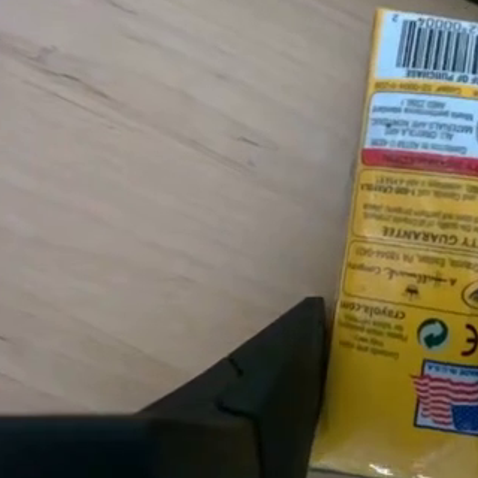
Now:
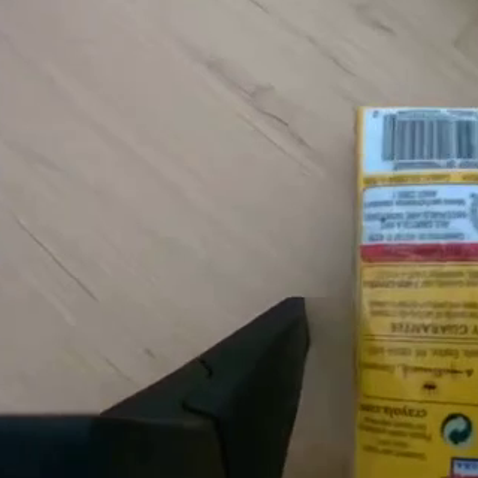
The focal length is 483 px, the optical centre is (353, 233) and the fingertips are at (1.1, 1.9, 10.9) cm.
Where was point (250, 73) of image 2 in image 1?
[29, 39]
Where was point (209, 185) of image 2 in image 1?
[14, 156]
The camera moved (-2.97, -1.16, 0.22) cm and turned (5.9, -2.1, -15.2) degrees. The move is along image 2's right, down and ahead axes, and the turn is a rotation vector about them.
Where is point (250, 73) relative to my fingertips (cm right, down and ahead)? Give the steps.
In image 1: (29, 39)
Lens distortion: small
Without the rotation = (29, 39) rotated by (-5.9, 2.1, 15.2) degrees = (118, 28)
Parallax in x = 118 − 250 = -132 px
Pixels from centre = 118 − 353 = -235 px
Depth = (focal length × move right − pixels from centre × move ahead) / parallax = (483 × (-2.97) − (-235) × 0.22) / (-132) = (-1434.51 − (-51.7)) / (-132) = -1382.81 / (-132) = 10.5 cm
Right of the camera = (x − centre x) × depth / focal length = (250 − 353) × 10.5 / 483 = -2.2 cm
Down from the camera = (y − centre y) × depth / focal length = (73 − 233) × 10.5 / 483 = -3.5 cm
Offset = (right, down, depth) − fingertips = (-2.2, -3.5, 10.5) − (1.1, 1.9, 10.9) = (-3.3, -5.4, -0.4) cm
If I closed now, would that point be between the fingertips? no
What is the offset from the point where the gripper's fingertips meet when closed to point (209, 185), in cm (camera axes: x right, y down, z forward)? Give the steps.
In image 1: (14, 156)
Lens distortion: small
Without the rotation = (14, 156) rotated by (-5.9, 2.1, 15.2) degrees = (70, 127)
Parallax in x = 70 − 209 = -139 px
Pixels from centre = 70 − 353 = -283 px
Depth = (focal length × move right − pixels from centre × move ahead) / parallax = (483 × (-2.97) − (-283) × 0.22) / (-139) = (-1434.51 − (-62.26)) / (-139) = -1372.25 / (-139) = 9.9 cm
Right of the camera = (x − centre x) × depth / focal length = (209 − 353) × 9.9 / 483 = -3.0 cm
Down from the camera = (y − centre y) × depth / focal length = (185 − 233) × 9.9 / 483 = -1.0 cm
Offset = (right, down, depth) − fingertips = (-3.0, -1.0, 9.9) − (1.1, 1.9, 10.9) = (-4.1, -2.9, -1.0) cm
If I closed now, would that point be between the fingertips? no
